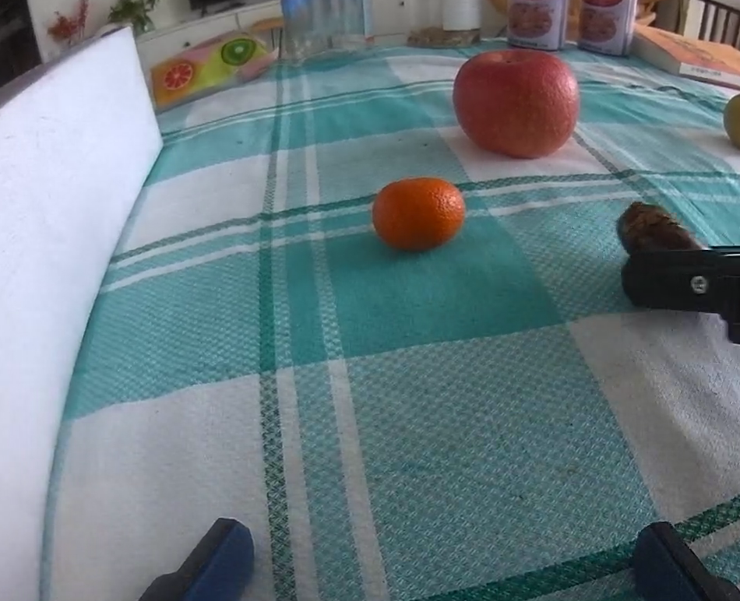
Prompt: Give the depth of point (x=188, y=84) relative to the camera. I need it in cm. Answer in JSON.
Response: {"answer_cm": 39.9}

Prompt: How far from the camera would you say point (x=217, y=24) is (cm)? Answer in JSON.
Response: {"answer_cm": 223.2}

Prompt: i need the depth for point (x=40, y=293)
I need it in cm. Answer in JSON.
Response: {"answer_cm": 15.2}

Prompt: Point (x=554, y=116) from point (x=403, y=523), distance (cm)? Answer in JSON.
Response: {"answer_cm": 20.0}

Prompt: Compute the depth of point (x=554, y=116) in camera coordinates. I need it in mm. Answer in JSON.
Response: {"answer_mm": 215}

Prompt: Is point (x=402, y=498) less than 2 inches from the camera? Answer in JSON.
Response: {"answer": false}

